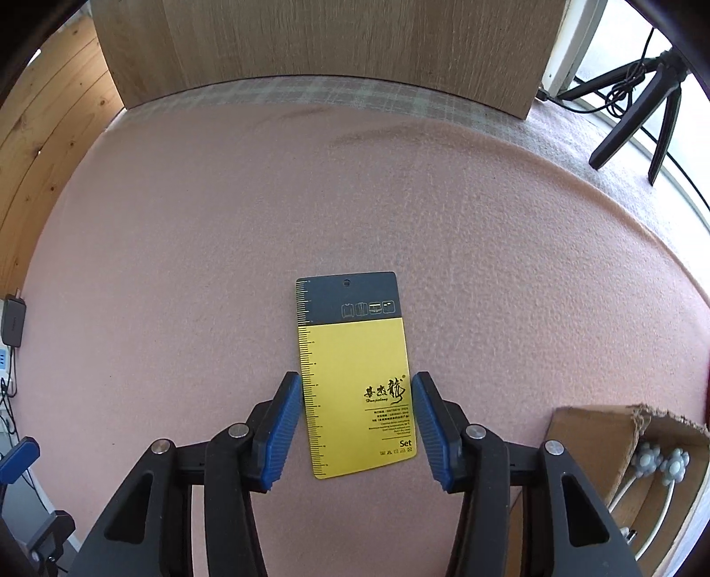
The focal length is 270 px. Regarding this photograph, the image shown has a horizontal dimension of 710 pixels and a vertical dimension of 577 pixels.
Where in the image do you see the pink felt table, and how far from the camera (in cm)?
(178,266), 14.3 cm

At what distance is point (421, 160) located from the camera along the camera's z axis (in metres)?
0.151

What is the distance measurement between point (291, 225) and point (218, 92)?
0.706 ft

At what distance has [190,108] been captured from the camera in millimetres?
192

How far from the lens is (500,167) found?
0.486ft

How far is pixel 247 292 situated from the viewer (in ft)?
0.448

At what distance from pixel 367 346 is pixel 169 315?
118mm

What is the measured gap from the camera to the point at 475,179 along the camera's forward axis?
146 millimetres

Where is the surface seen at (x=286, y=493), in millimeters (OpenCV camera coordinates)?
(-34, 93, 111)

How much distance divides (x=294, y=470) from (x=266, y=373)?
0.050 meters

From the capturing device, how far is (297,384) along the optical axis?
111mm

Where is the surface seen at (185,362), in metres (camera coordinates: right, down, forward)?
(-0.094, 0.031, 0.129)

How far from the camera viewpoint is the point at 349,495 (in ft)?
0.360

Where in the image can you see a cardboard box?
(621, 453)

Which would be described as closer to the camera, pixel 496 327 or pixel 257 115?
pixel 496 327

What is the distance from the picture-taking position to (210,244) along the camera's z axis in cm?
14.5

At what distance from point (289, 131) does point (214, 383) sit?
0.172m

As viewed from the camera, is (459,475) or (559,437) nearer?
(459,475)

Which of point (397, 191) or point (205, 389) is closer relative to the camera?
point (205, 389)
